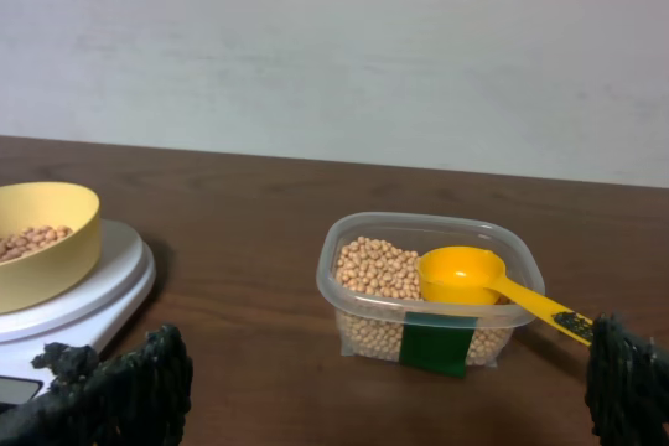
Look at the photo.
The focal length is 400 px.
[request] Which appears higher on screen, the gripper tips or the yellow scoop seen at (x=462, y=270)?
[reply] the yellow scoop seen at (x=462, y=270)
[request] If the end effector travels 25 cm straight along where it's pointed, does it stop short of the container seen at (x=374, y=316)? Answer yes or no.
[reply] no
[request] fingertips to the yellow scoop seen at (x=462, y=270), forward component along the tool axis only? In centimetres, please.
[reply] 18.8 cm
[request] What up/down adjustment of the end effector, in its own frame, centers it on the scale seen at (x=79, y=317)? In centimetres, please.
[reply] down: 11.0 cm
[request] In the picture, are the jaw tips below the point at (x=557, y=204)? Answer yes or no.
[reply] yes
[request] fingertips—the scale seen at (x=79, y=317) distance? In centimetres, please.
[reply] 28.8 cm
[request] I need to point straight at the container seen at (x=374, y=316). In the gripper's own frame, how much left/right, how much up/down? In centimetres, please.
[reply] left: 0.4 cm, then down: 9.1 cm
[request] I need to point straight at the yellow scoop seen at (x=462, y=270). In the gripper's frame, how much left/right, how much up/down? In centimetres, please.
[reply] right: 6.1 cm, then down: 8.8 cm
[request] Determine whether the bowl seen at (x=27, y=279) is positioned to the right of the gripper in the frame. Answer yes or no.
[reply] no
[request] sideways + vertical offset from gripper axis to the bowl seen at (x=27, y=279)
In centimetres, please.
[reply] left: 22.4 cm, then down: 6.7 cm
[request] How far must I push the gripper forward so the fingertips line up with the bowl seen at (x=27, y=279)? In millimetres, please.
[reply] 140 mm
